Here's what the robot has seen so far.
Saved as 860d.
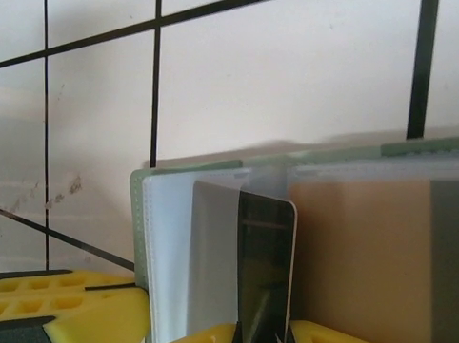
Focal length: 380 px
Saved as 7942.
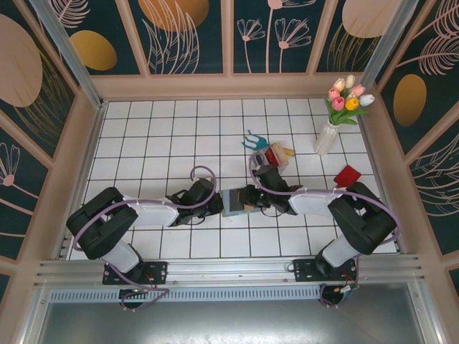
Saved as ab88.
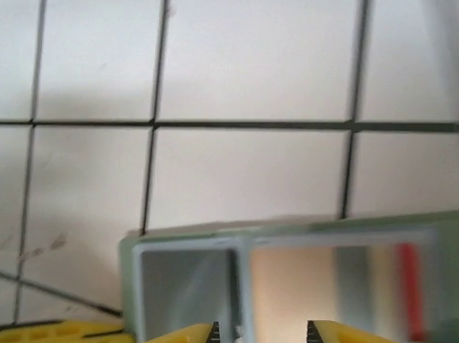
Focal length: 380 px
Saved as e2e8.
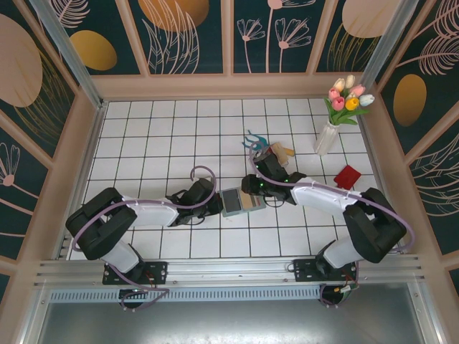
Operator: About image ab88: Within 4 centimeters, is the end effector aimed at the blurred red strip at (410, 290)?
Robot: No
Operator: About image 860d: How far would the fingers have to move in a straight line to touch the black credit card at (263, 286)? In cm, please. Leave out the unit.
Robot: 1.4
